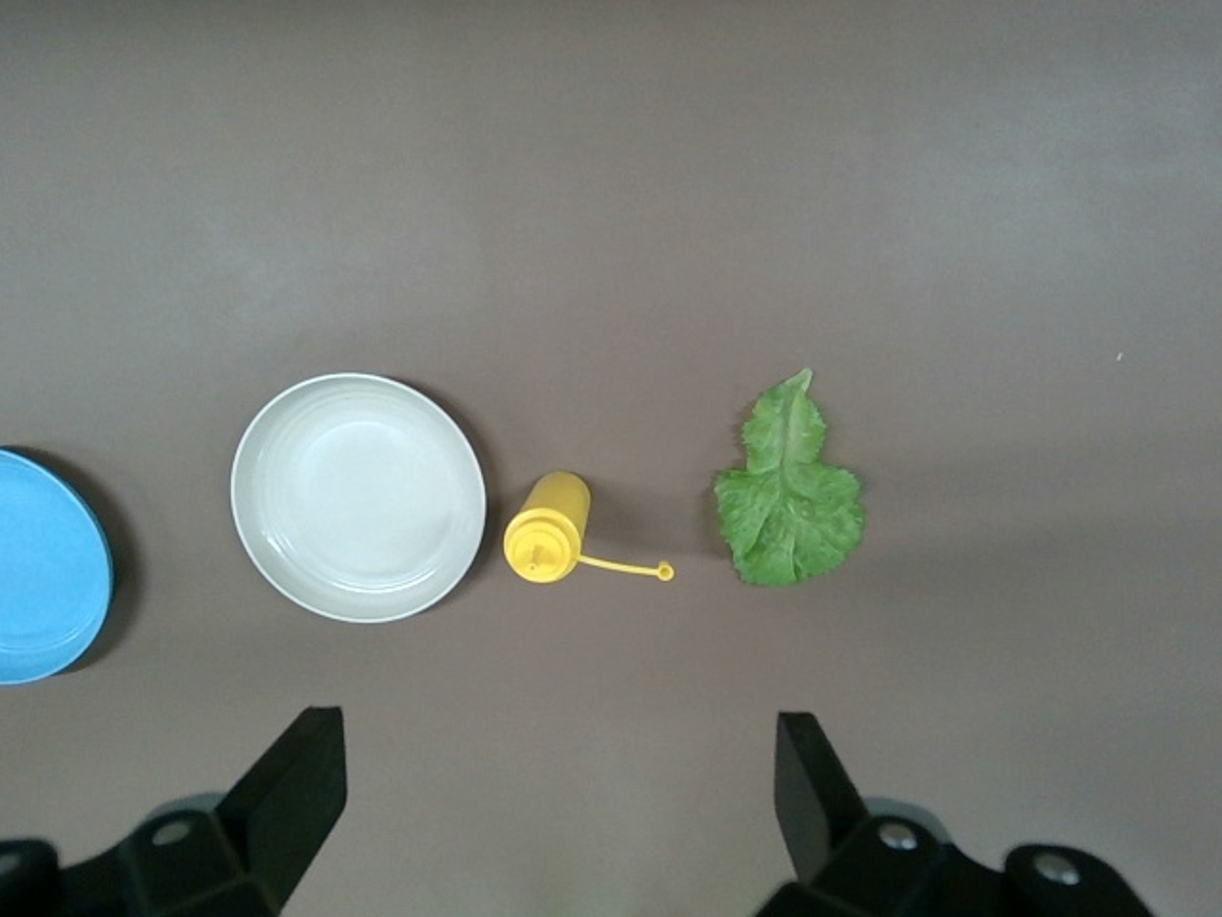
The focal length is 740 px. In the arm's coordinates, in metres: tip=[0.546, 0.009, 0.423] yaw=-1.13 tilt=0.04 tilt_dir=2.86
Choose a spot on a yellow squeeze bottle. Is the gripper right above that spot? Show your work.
Yellow squeeze bottle: pixel (545, 533)
Going straight down, the gripper lands at: (610, 458)
Error right in the picture: about -0.035 m
Error up in the picture: about -0.023 m
Picture right, in the arm's axes = (cos(yaw), sin(yaw)) = (cos(-1.13), sin(-1.13)) = (0.427, -0.904)
Picture up, in the arm's axes = (-sin(yaw), cos(yaw)) = (0.904, 0.427)
Move = error right * picture right + error up * picture up = -0.035 * (0.427, -0.904) + (-0.023) * (0.904, 0.427) = (-0.036, 0.022) m
Goal = tip + move = (0.546, 0.009) + (-0.036, 0.022) = (0.510, 0.031) m
Length of the move = sqrt((-0.036)^2 + 0.022^2) = 0.042 m
Lined up (within 0.02 m)? 0.042 >= 0.02, so no
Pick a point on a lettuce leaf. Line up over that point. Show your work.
Lettuce leaf: pixel (791, 514)
Going straight down, the gripper lands at: (610, 458)
Error right in the picture: about 0.141 m
Error up in the picture: about -0.043 m
Picture right, in the arm's axes = (cos(yaw), sin(yaw)) = (cos(-1.13), sin(-1.13)) = (0.427, -0.904)
Picture up, in the arm's axes = (-sin(yaw), cos(yaw)) = (0.904, 0.427)
Move = error right * picture right + error up * picture up = 0.141 * (0.427, -0.904) + (-0.043) * (0.904, 0.427) = (0.021, -0.146) m
Goal = tip + move = (0.546, 0.009) + (0.021, -0.146) = (0.567, -0.137) m
Length of the move = sqrt(0.021^2 + (-0.146)^2) = 0.148 m
Lined up to begin with (within 0.02 m)? 0.148 >= 0.02, so no
